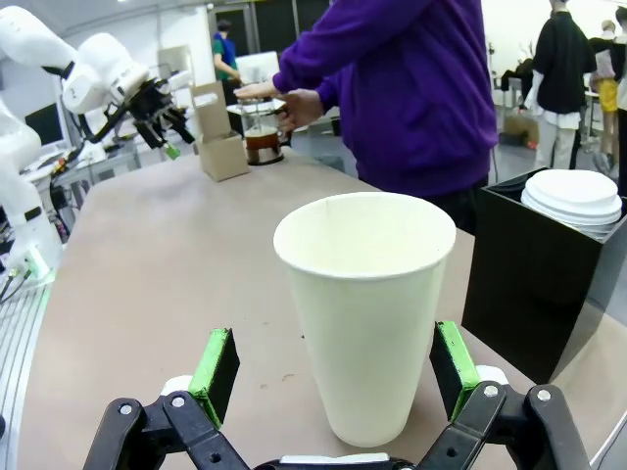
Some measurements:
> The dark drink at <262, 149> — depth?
About 85.3 centimeters.
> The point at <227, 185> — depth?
About 75.7 centimeters.
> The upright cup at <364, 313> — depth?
About 14.7 centimeters.
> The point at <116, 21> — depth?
About 418.3 centimeters.
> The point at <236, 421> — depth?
About 25.7 centimeters.
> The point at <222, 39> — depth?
About 382.0 centimeters.
